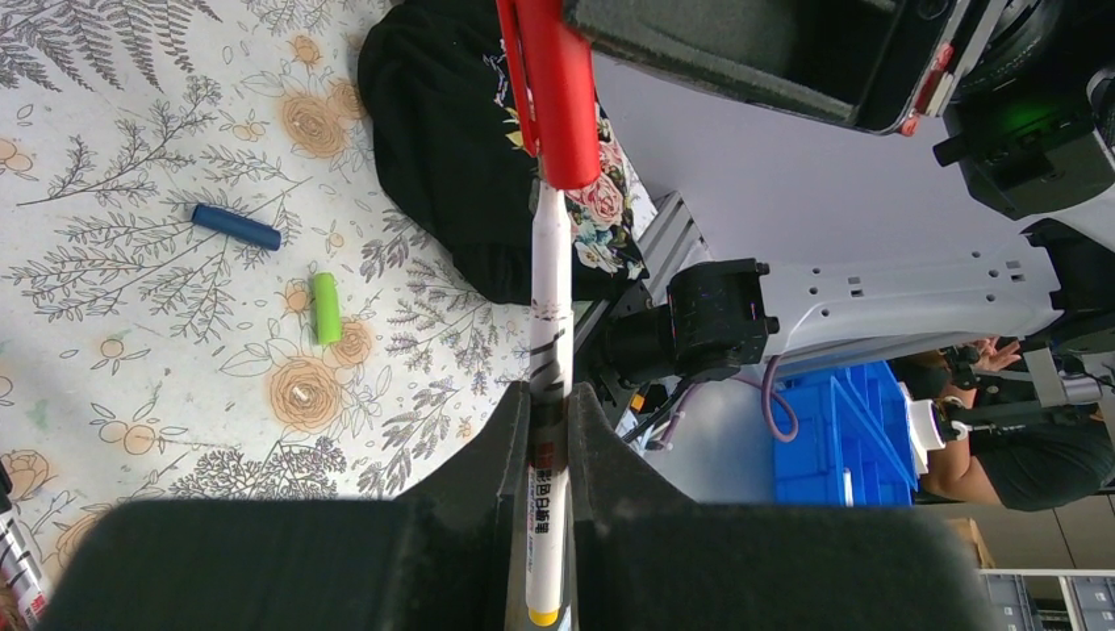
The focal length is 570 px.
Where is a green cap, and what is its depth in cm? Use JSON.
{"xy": [324, 308], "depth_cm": 31.8}
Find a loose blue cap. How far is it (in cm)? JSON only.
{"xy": [238, 226], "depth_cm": 29.3}
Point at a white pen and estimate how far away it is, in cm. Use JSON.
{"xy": [550, 296], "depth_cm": 12.1}
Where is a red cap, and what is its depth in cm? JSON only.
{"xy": [560, 93], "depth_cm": 9.6}
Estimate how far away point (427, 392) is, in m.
0.366
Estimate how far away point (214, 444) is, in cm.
26.6
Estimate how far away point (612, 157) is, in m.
0.585
